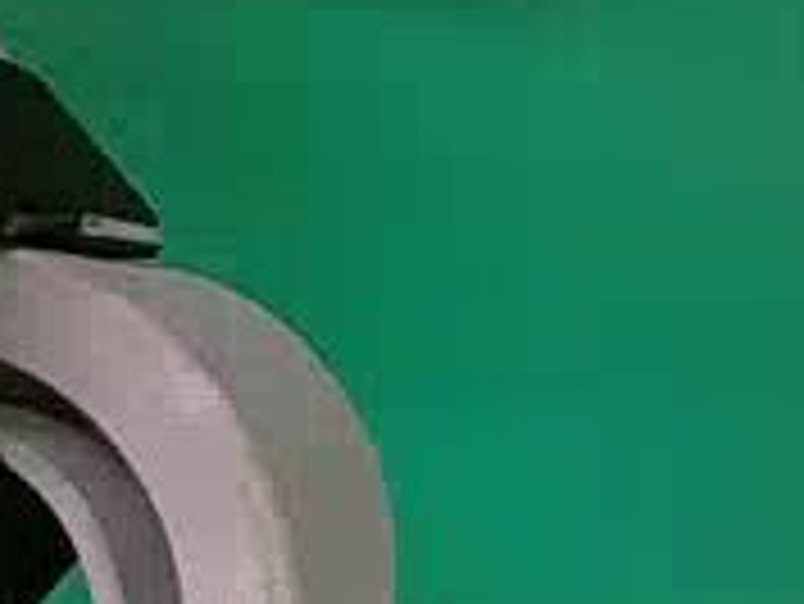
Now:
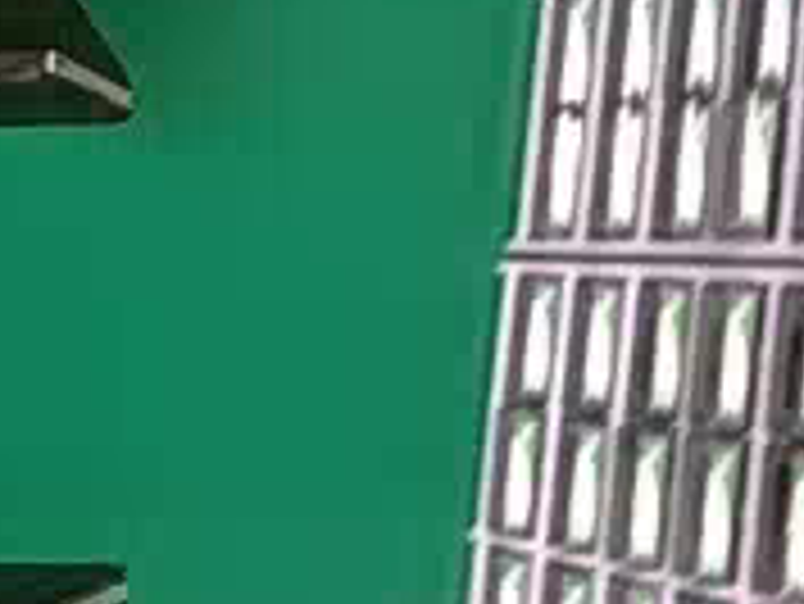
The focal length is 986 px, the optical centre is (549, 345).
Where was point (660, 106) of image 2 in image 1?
out of view
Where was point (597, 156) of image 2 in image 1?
out of view
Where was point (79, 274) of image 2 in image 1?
[475, 170]
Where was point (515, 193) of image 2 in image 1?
out of view
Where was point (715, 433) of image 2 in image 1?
out of view
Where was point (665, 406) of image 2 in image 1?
out of view
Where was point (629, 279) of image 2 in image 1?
out of view
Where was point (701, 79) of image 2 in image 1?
out of view
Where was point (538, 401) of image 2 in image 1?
out of view
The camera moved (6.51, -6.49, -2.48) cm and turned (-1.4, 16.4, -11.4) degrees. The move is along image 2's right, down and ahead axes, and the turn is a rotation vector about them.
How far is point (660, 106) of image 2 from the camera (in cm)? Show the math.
Match in image 1: out of view, so can't triangulate
Estimated depth ≈ 54.2 cm
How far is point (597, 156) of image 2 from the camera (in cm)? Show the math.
Match in image 1: out of view, so can't triangulate
Estimated depth ≈ 56.5 cm
